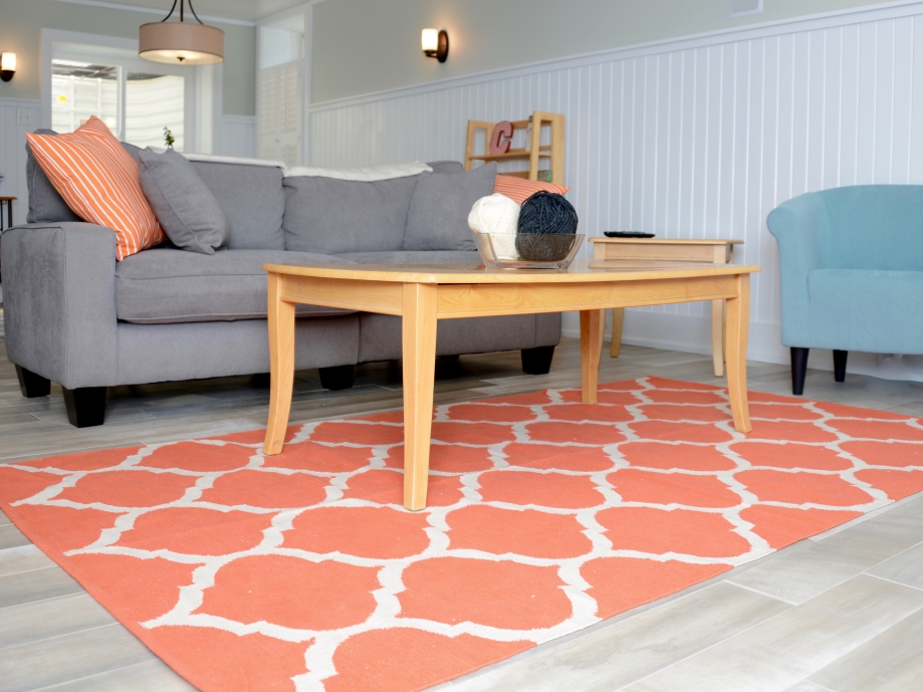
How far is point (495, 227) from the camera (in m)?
2.13
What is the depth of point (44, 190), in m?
2.83
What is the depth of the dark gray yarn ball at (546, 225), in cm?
213.1
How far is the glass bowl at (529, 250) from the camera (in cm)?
214.8
